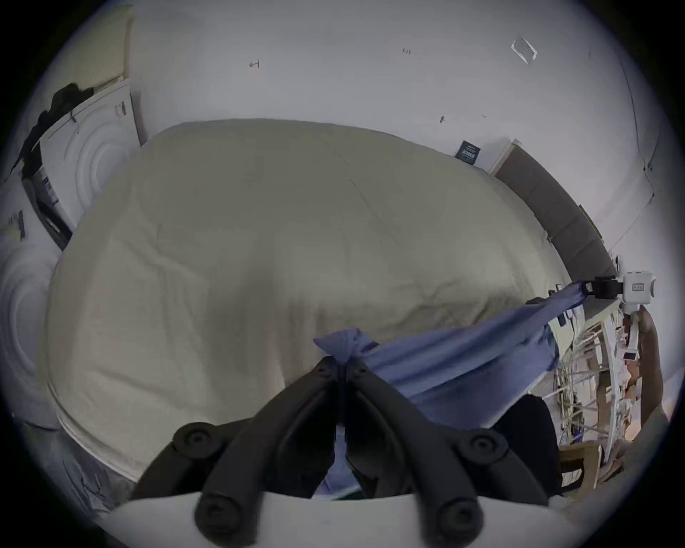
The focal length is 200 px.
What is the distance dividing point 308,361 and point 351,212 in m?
0.29

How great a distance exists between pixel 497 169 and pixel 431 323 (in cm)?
144.3

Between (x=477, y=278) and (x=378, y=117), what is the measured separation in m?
0.91

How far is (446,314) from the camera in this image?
1.079 feet

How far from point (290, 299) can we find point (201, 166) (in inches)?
18.14

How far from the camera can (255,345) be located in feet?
0.76

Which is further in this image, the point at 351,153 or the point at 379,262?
the point at 351,153

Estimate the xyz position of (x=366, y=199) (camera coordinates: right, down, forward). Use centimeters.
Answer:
(5.4, -17.2, 43.9)

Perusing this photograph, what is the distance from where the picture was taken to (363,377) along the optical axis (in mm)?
85

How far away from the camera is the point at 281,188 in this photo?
399mm

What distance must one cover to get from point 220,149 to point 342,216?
18.37 inches

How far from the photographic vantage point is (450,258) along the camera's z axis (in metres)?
0.41

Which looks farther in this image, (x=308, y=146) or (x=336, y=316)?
(x=308, y=146)

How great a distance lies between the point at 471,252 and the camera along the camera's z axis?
1.465 feet

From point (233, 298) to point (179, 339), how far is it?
99 millimetres

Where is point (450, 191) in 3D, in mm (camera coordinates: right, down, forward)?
(381, -297, 616)

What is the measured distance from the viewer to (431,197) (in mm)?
537

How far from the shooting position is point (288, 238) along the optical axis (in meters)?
0.33

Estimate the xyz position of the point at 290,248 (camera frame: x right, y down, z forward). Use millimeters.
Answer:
(-84, -42, 320)

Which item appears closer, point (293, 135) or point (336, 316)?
point (336, 316)

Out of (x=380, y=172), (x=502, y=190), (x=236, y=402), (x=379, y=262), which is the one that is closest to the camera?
(x=236, y=402)

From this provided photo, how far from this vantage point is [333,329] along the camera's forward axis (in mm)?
269

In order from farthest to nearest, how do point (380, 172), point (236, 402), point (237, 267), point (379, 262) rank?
point (380, 172) > point (379, 262) > point (237, 267) > point (236, 402)
